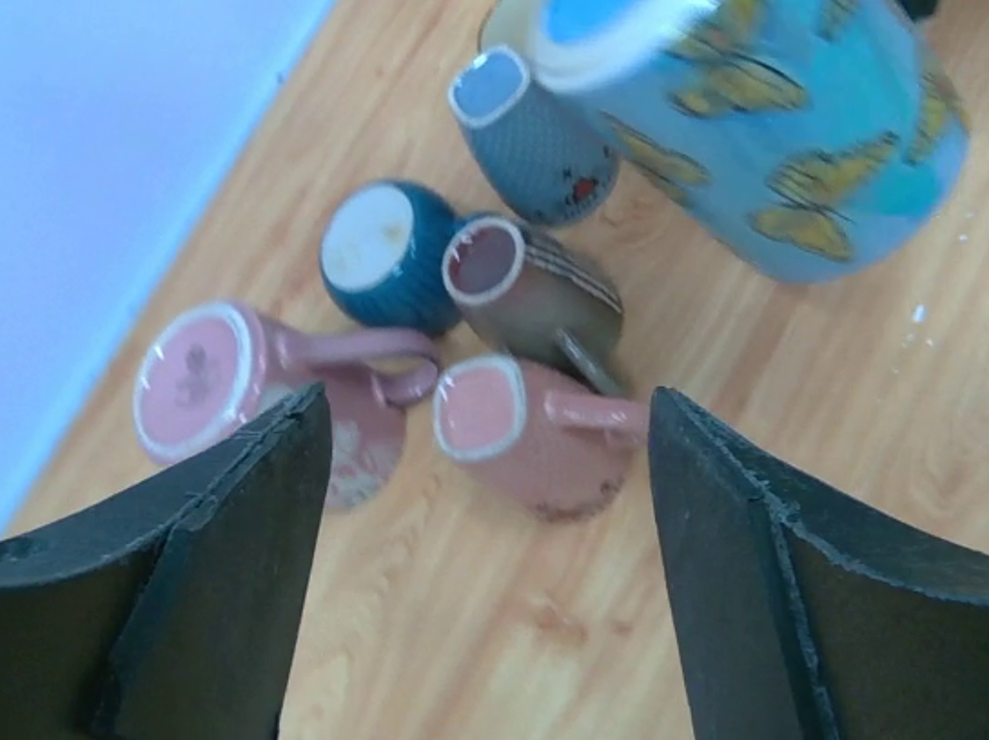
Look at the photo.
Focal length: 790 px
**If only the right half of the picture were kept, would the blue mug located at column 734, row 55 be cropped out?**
no

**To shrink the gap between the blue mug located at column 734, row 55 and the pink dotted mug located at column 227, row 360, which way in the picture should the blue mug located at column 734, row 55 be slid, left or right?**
left

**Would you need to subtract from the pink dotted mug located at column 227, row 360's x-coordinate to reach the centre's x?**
no

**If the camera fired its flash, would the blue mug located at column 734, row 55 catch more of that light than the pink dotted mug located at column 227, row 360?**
yes

